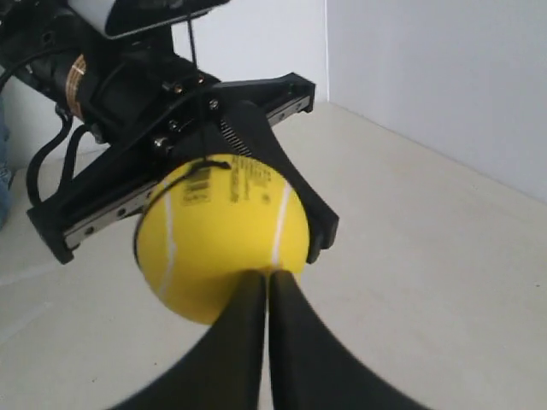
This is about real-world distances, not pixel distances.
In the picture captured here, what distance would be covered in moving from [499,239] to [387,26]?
0.41 m

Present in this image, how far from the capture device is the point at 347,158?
2.378 feet

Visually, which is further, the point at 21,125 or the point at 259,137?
the point at 21,125

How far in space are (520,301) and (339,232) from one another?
0.664 ft

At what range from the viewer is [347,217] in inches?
21.96

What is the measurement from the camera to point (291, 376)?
6.8 centimetres

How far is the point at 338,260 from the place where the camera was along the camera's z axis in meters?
0.48

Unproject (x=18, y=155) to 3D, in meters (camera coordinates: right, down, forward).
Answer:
(-0.479, -0.061, 0.803)

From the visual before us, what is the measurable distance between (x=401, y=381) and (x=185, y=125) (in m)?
0.27

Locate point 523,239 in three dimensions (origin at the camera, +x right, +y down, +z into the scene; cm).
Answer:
(28.7, 5.9, 48.6)

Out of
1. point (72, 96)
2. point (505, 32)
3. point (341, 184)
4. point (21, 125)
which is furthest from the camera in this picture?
point (21, 125)

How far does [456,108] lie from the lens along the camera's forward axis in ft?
2.08

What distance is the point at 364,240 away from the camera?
0.51 metres

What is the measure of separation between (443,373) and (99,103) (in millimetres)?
319

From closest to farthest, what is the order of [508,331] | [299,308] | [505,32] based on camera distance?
[299,308]
[508,331]
[505,32]

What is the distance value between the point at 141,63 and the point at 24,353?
0.33 meters

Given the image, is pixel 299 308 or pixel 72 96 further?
pixel 72 96

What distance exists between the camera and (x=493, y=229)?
508 mm

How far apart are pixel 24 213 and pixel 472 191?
659mm

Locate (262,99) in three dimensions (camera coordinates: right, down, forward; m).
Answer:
(-0.005, -0.047, 0.224)

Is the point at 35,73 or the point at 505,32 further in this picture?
the point at 505,32

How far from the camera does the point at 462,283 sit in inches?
16.93

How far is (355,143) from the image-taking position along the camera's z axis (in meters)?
0.78
